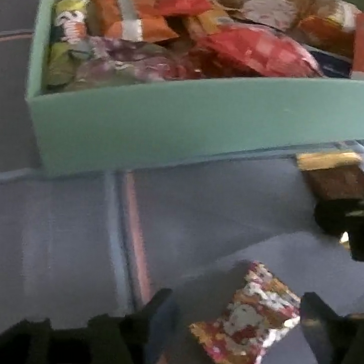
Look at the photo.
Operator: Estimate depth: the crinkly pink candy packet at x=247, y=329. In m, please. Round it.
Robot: ~0.15 m.
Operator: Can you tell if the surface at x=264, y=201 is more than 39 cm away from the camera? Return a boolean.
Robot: False
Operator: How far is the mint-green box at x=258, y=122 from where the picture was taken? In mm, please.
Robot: ~218 mm.
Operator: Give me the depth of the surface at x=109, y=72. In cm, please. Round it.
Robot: ~21 cm.
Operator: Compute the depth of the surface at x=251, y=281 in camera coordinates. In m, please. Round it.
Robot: ~0.17 m.
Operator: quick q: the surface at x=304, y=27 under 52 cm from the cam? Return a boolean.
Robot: True
